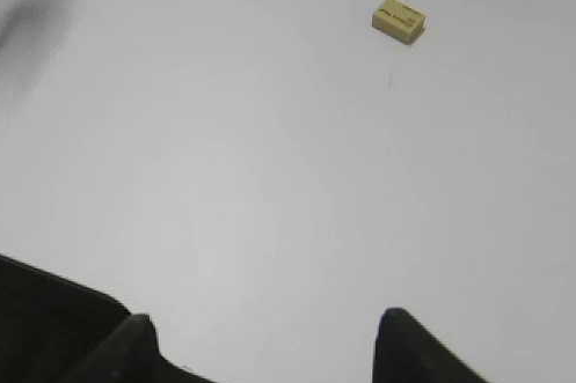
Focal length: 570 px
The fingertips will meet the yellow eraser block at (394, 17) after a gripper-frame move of 9 cm to the right, 5 cm up and 32 cm forward.
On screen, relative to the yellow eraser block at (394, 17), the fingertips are lower.
